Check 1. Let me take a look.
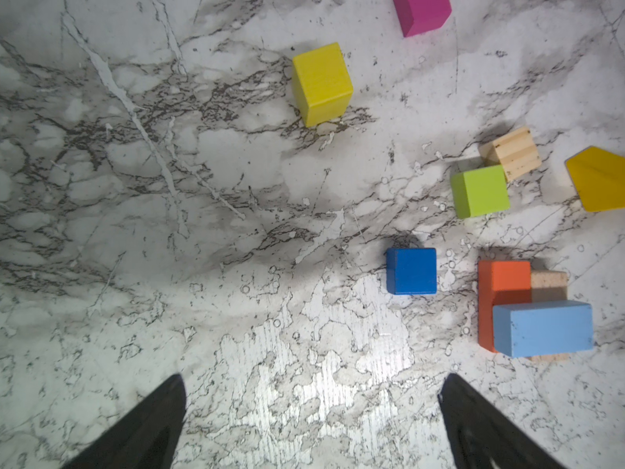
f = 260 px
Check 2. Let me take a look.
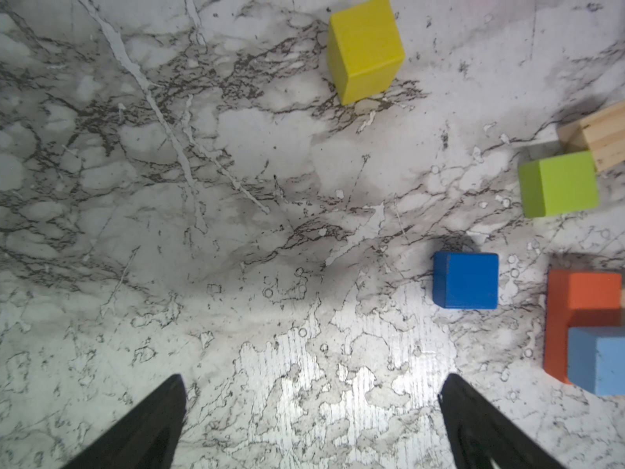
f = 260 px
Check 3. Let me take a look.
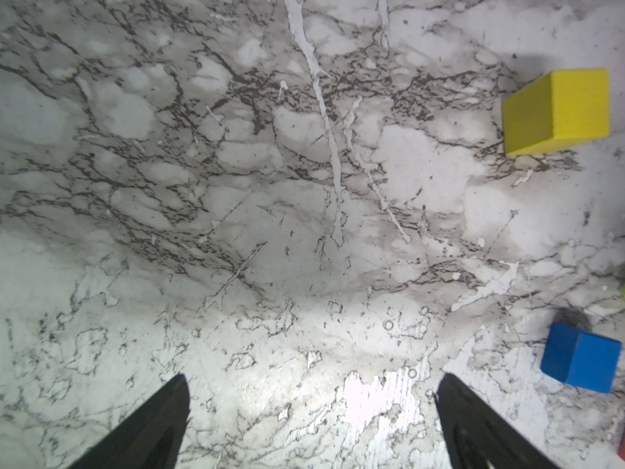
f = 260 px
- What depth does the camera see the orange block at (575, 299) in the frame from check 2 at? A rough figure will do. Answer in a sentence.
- The camera is 148 mm from the orange block at (575, 299) in the frame from check 2.
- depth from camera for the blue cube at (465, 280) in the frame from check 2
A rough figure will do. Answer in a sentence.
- That's 146 mm.
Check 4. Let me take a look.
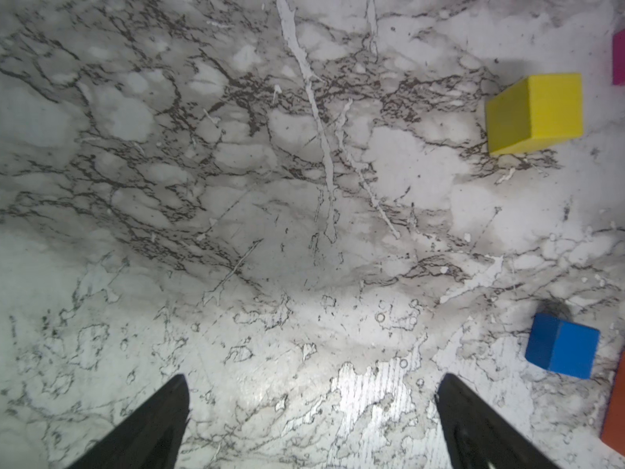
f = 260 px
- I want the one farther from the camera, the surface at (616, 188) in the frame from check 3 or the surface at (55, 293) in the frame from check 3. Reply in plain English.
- Looks like the surface at (616, 188) in the frame from check 3.
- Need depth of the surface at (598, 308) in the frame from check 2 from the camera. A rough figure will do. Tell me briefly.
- Depth: 148 mm.
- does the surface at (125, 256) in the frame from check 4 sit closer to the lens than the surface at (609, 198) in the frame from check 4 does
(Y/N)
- Y.
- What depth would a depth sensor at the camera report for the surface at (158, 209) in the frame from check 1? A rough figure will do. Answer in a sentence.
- The depth is 177 mm.
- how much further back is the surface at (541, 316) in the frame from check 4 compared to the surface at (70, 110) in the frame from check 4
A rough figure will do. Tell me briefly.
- Just about 29 mm.
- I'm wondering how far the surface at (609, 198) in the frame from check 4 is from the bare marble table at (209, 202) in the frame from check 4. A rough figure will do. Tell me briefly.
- Best guess: 253 mm.
